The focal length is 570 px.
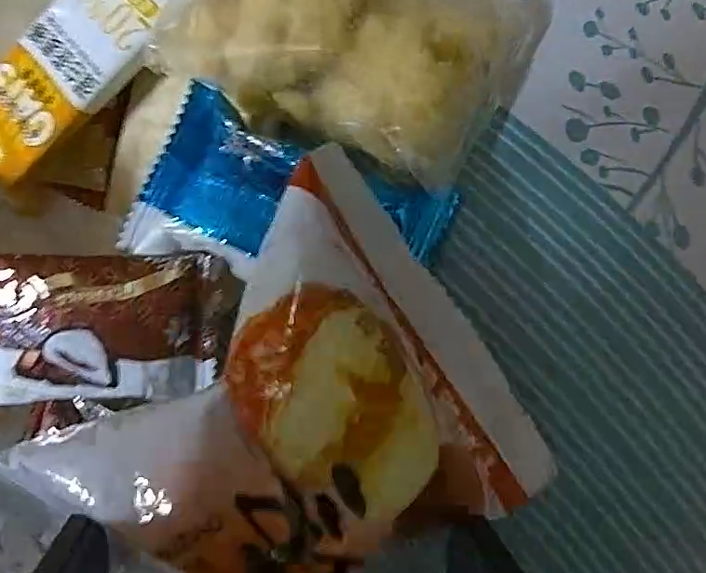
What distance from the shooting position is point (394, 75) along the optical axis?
0.13m

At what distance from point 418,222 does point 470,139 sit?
27 millimetres

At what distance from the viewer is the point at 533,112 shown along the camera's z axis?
141 millimetres

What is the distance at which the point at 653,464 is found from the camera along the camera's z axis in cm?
12.4

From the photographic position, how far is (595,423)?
5.12 inches

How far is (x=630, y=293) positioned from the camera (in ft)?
0.43

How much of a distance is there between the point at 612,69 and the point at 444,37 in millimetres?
44

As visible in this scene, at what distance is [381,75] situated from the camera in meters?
0.13

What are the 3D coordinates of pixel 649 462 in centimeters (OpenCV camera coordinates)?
(7.5, 4.0, 12.4)

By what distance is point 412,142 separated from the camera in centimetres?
13.4

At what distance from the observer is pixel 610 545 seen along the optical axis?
0.408ft

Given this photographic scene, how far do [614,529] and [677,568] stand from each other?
0.071ft

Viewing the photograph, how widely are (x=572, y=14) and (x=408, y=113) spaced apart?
0.06 m

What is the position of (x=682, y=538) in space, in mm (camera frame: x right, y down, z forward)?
(86, 59, 118)

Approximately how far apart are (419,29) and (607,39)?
0.168 ft

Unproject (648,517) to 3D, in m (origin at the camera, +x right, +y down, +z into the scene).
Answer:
(0.077, 0.054, 0.123)

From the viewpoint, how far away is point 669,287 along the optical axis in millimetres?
128
